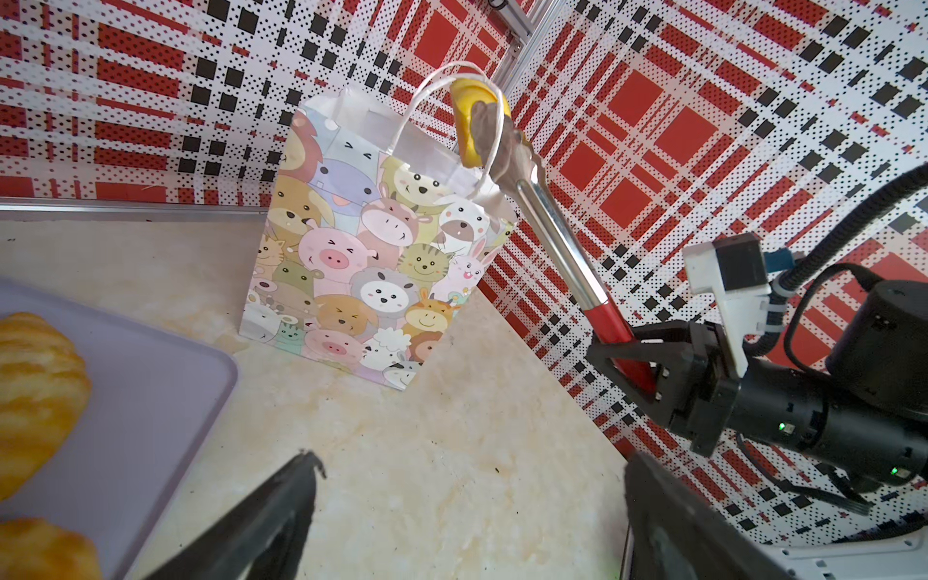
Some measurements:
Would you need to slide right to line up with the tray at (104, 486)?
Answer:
no
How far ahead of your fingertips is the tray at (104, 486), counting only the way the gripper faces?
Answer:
~0.094 metres
